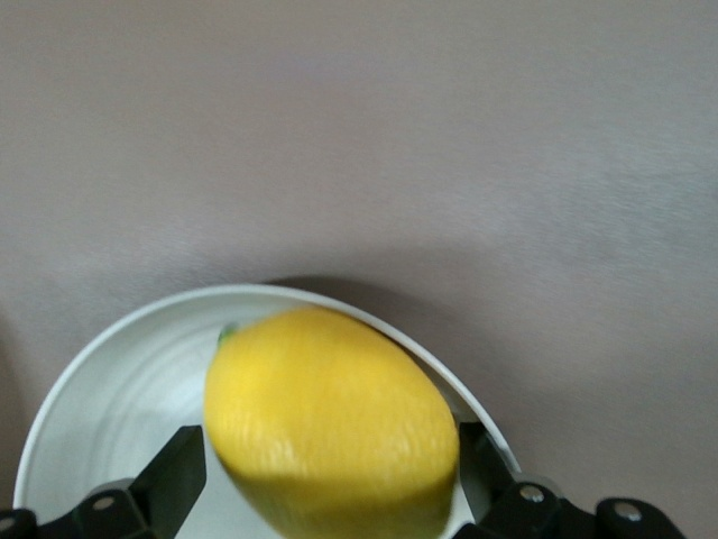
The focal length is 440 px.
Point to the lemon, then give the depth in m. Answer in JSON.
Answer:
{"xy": [332, 421], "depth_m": 0.120}

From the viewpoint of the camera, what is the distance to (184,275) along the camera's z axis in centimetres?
17.5

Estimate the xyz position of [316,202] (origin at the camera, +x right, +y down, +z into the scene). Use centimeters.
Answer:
(-1.7, -2.6, 16.4)

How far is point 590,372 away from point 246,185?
14.3 centimetres

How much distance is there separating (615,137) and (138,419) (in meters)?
0.206

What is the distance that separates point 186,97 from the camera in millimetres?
173

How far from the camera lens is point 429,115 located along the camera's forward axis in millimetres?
156

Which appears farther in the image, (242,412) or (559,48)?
(559,48)

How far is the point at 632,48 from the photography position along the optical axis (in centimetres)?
14.3

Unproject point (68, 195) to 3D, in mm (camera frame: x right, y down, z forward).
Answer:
(-127, -33, 186)

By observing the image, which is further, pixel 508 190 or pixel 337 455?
pixel 508 190

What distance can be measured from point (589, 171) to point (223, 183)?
0.134 m

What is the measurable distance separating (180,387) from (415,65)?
0.152m

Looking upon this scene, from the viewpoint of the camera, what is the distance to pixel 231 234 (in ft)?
0.560

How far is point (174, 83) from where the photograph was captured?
17.4 centimetres

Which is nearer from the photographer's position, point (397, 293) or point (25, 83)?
point (397, 293)

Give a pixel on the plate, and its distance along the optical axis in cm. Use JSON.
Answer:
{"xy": [101, 371], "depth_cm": 16.2}

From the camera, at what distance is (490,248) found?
15.4 centimetres

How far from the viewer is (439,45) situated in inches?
6.08
